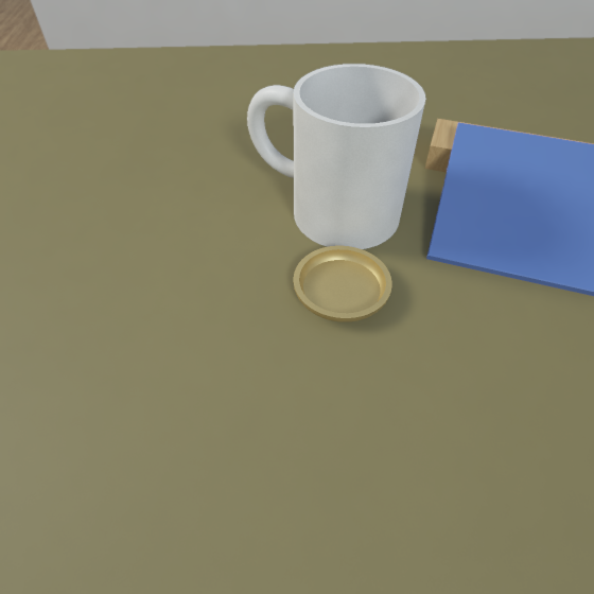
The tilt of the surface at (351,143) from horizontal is 90°.
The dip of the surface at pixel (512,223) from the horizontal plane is 11°.
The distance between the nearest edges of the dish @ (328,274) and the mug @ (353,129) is 5 mm.
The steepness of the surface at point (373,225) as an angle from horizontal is 90°.
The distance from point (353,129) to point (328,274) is 77 mm.
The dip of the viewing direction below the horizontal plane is 49°.
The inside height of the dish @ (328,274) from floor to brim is 6 mm.
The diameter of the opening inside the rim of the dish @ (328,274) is 45 mm.
